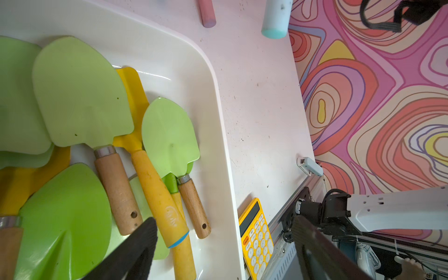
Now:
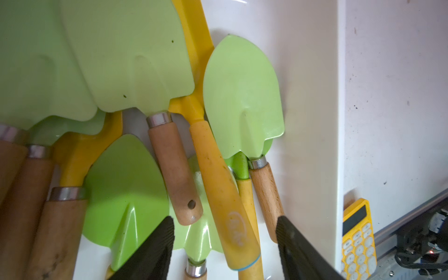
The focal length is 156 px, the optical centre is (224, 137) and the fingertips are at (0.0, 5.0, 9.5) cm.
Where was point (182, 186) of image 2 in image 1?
[126, 200]
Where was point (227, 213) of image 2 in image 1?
[165, 208]
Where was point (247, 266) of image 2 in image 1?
[179, 241]
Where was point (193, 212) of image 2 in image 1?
[135, 220]
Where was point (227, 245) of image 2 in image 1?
[165, 230]
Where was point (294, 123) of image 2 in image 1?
[205, 150]
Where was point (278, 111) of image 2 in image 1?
[194, 143]
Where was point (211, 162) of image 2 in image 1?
[151, 177]
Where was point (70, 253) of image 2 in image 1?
[8, 277]
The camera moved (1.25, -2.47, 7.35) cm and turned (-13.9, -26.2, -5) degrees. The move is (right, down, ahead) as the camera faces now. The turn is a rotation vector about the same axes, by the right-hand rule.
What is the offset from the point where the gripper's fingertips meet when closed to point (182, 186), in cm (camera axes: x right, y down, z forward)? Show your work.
Same point in image 1: (126, 200)
Lens distortion: small
Corrected for the turn = (126, 200) rotated by (13.9, 26.2, 5) degrees = (208, 149)
Disparity in y = 149 - 186 = -37 px
Pixels from centre = 149 - 137 = 12 px
Depth = (focal length * move down - pixels from centre * move ahead) / disparity = (156 * (-2.47) - 12 * 7.35) / (-37) = (-385.32 - 88.2) / (-37) = -473.52 / (-37) = 12.8 cm
Right of the camera ~ -3.4 cm
Down from the camera ~ 3.7 cm
From the fingertips = (right, down, depth) - fingertips = (-3.4, 3.7, 12.8) - (0.0, 5.0, 9.5) = (-3.4, -1.3, 3.3) cm
Between the fingers? no
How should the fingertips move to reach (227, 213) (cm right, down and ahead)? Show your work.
Same point in image 1: (165, 208)
Lens distortion: small
Corrected for the turn = (165, 208) rotated by (13.9, 26.2, 5) degrees = (237, 161)
Disparity in y = 161 - 213 = -52 px
Pixels from centre = 161 - 137 = 24 px
Depth = (focal length * move down - pixels from centre * move ahead) / disparity = (156 * (-2.47) - 24 * 7.35) / (-52) = (-385.32 - 176.4) / (-52) = -561.72 / (-52) = 10.8 cm
Right of the camera ~ 0.2 cm
Down from the camera ~ 4.9 cm
From the fingertips = (right, down, depth) - fingertips = (0.2, 4.9, 10.8) - (0.0, 5.0, 9.5) = (0.2, -0.1, 1.3) cm
Between the fingers? maybe
